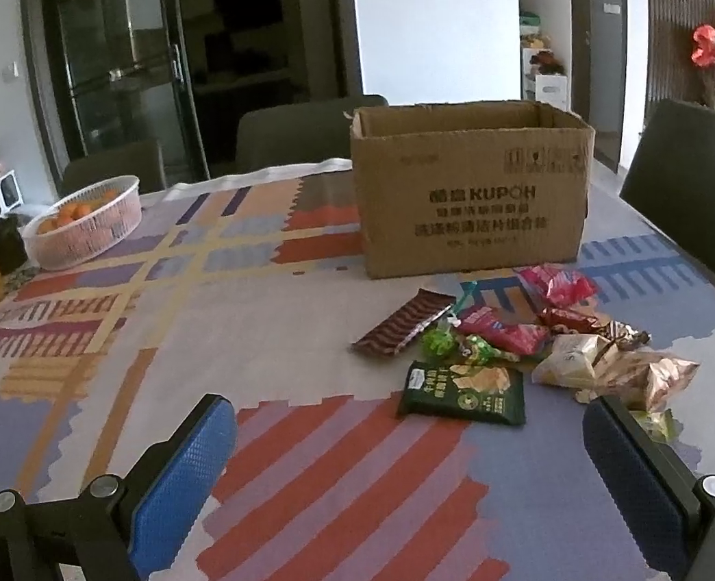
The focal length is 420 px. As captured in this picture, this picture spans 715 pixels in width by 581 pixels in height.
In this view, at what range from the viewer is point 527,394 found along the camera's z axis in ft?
0.933

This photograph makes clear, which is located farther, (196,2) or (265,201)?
(196,2)

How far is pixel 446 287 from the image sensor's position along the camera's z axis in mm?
410

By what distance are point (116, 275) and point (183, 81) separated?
1.347 meters

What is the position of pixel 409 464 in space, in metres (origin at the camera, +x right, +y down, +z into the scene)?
(0.031, 0.113, 0.255)

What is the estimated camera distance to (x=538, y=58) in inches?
125.00

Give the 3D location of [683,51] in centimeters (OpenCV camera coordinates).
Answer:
(197.8, -149.9, 170.8)

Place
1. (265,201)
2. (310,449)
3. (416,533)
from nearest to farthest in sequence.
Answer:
(416,533) < (310,449) < (265,201)

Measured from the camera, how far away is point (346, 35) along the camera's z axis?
1.315 metres

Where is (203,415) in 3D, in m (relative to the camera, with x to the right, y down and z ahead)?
(-0.039, 0.031, 0.097)

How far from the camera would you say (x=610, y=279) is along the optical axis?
380 millimetres

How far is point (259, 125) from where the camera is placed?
921mm

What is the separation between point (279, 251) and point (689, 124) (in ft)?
2.832

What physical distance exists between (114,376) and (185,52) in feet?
5.290

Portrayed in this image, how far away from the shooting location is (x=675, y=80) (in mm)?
1836

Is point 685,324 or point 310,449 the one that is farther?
point 685,324

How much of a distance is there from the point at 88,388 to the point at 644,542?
1.443ft

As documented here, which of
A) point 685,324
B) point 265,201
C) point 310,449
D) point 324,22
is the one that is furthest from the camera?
point 324,22

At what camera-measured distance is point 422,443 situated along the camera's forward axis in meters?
0.267

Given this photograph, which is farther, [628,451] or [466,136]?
[466,136]

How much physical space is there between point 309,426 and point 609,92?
3649 mm

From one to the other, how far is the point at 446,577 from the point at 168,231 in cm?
63.4

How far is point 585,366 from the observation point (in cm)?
25.9
